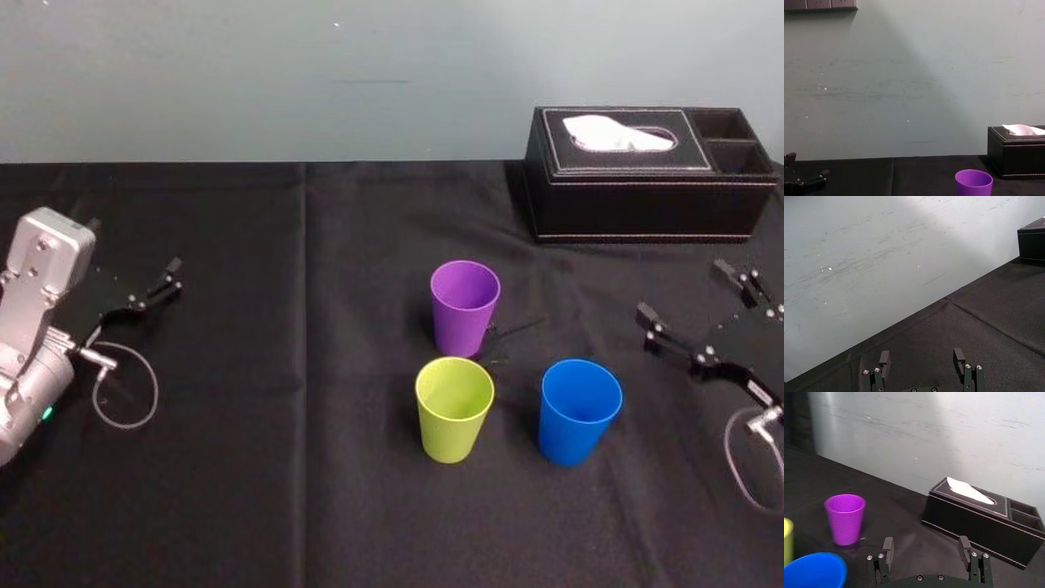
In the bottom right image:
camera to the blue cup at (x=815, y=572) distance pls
19 cm
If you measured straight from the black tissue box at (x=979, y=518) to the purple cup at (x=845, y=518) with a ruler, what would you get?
26 cm
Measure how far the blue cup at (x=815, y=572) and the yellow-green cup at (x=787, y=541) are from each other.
6 cm
